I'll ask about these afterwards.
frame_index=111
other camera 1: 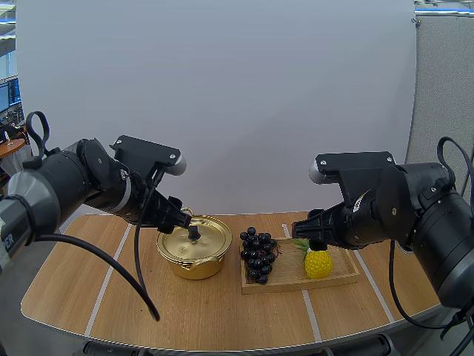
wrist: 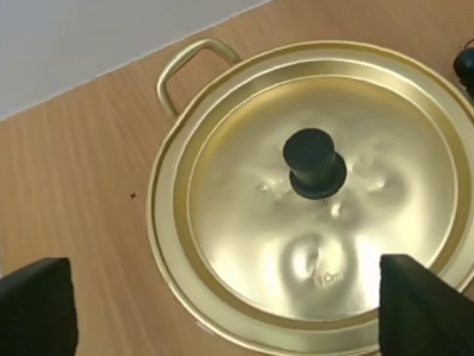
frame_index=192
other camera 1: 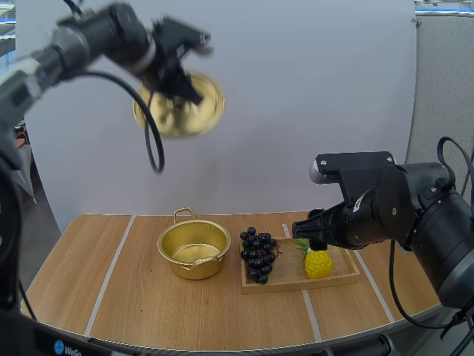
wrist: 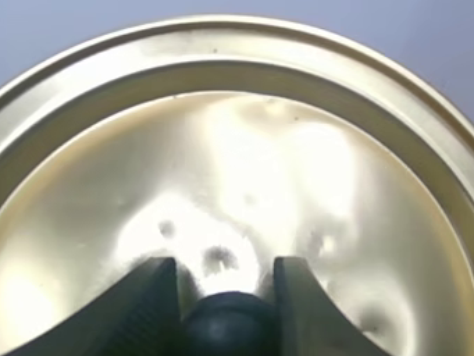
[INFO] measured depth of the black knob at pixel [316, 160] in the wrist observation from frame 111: 240mm
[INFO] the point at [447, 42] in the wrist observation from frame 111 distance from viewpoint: 370mm
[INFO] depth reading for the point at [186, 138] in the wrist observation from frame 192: 146mm
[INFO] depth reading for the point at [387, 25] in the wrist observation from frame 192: 338mm
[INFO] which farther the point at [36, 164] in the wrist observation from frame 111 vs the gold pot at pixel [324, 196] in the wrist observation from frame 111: the point at [36, 164] in the wrist observation from frame 111
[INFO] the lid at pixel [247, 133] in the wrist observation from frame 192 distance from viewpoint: 144mm
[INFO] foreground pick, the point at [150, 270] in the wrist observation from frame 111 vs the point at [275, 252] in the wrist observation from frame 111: the point at [275, 252] in the wrist observation from frame 111
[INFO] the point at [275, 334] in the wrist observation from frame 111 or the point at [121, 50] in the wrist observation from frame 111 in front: the point at [275, 334] in the wrist observation from frame 111
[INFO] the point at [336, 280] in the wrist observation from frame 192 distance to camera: 140mm
